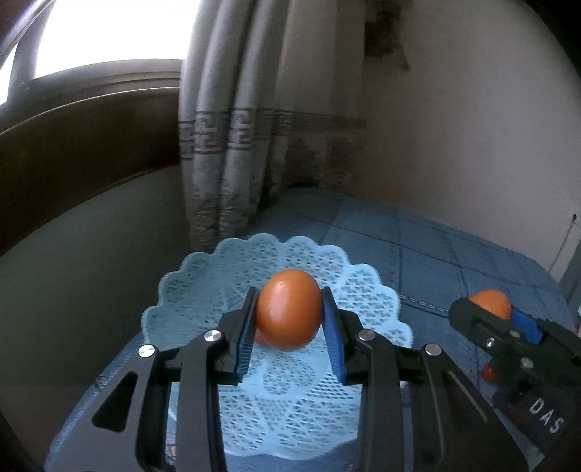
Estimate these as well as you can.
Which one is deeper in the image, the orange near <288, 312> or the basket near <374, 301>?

basket

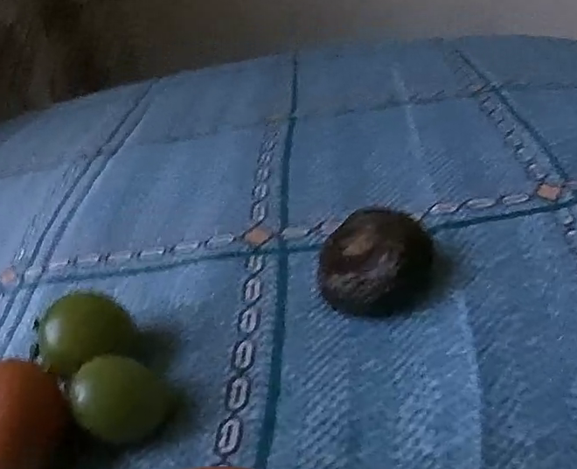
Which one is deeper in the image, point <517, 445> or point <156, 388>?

point <156, 388>

